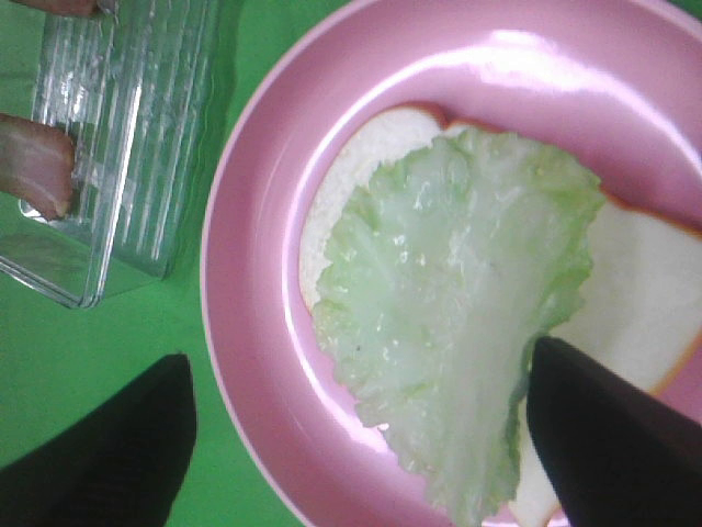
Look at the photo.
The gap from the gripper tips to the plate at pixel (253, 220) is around 12.7 cm.
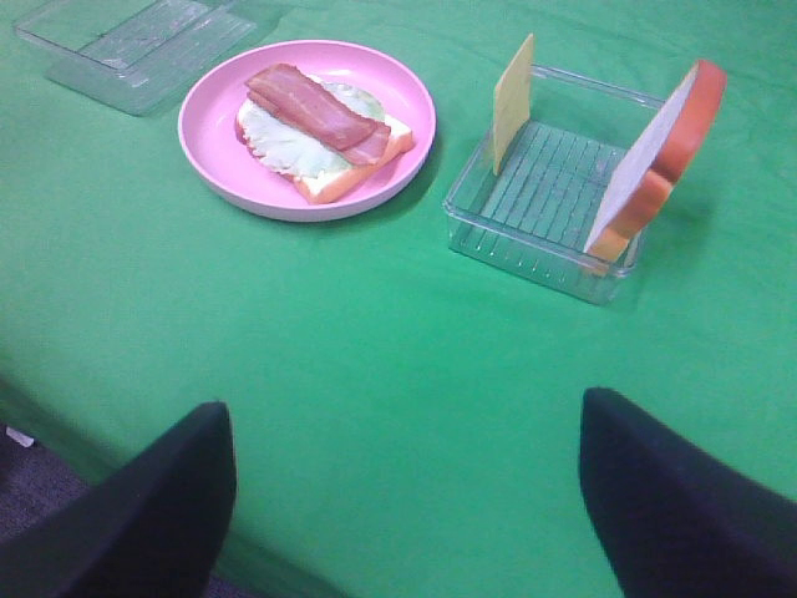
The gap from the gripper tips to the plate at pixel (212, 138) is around 44.5 cm.
